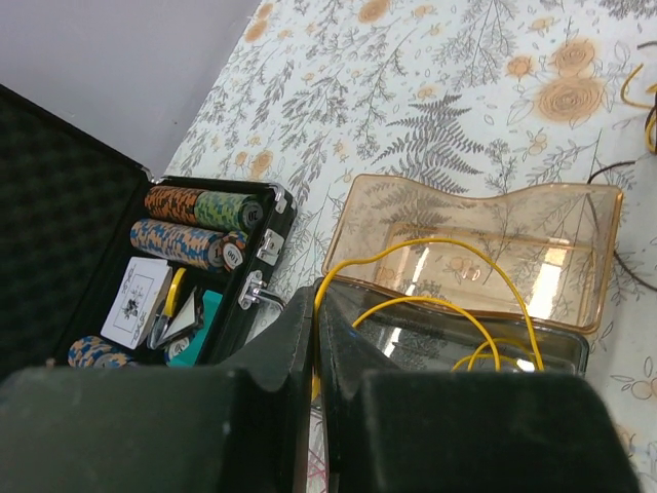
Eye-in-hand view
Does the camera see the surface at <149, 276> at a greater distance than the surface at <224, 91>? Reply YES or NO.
NO.
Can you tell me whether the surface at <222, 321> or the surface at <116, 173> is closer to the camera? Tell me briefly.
The surface at <222, 321> is nearer.
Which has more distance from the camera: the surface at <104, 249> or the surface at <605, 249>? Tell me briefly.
It would be the surface at <104, 249>.
